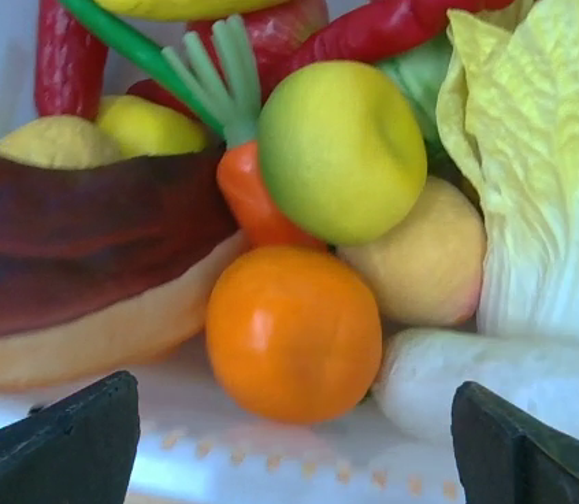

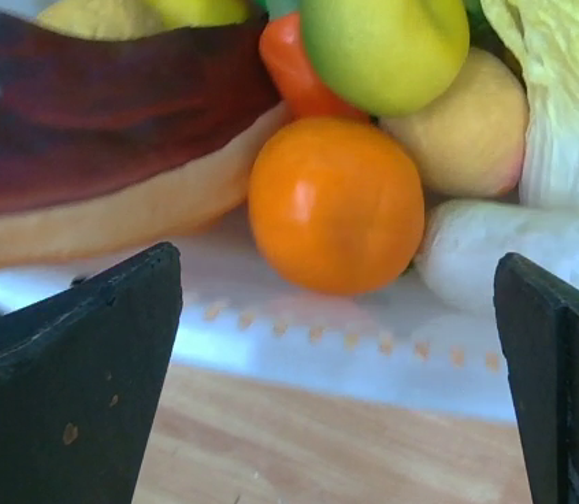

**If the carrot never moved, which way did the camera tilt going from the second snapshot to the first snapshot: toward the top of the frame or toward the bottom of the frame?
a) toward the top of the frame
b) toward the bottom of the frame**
a

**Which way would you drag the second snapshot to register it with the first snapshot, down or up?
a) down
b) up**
a

